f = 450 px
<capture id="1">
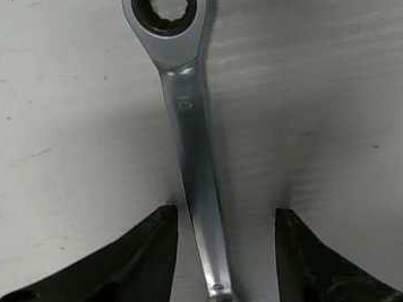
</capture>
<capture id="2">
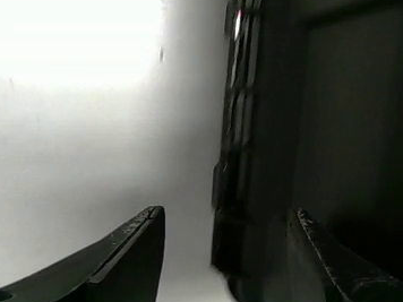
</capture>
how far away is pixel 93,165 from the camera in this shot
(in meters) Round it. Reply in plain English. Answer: Maybe 0.29 meters.
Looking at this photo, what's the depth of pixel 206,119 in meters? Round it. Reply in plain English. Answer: It's about 0.29 meters away.
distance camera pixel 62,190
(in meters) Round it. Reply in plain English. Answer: Its depth is about 0.28 meters.
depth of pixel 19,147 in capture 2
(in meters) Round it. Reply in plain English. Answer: About 0.27 meters.
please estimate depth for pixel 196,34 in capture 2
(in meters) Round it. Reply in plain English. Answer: I'd say 0.28 meters.
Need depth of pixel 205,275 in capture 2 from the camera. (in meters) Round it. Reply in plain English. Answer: It's about 0.32 meters away.
